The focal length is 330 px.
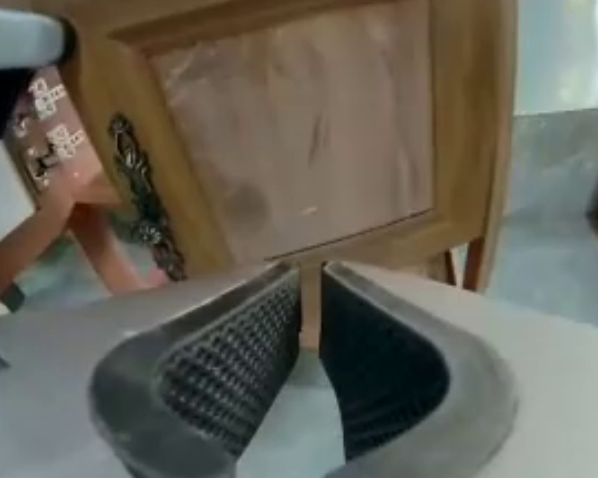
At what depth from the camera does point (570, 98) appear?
22.43 inches

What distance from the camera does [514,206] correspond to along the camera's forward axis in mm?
727

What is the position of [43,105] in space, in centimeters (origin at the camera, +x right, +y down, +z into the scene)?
(-37.5, -15.9, 39.3)

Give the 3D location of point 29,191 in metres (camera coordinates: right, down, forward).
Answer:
(-0.366, -0.034, 0.398)

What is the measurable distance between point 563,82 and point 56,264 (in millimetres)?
1572

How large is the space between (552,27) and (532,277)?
1.002 m

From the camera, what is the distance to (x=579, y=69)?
64.3 cm

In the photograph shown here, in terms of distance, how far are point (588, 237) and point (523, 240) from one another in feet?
0.529

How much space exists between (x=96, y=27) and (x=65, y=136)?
0.394m

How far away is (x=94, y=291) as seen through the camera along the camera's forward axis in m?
0.932

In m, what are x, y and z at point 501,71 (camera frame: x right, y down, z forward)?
(0.149, -0.109, 0.195)

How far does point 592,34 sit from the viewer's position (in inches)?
30.70

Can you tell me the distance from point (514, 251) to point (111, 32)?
83.7cm

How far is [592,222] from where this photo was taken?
0.688m

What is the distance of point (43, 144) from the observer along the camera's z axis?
1.329ft

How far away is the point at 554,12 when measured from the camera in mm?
1033

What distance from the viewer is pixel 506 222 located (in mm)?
765
